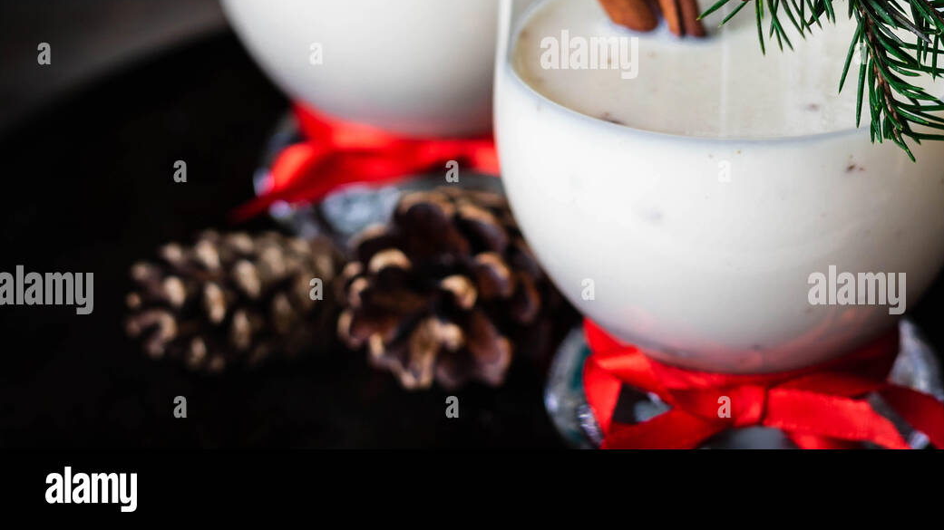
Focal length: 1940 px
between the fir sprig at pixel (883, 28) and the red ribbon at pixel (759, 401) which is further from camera red ribbon
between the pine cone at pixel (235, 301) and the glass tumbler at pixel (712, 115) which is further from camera pine cone
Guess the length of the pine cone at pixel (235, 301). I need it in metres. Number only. 0.044
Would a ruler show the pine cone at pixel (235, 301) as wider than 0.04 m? no
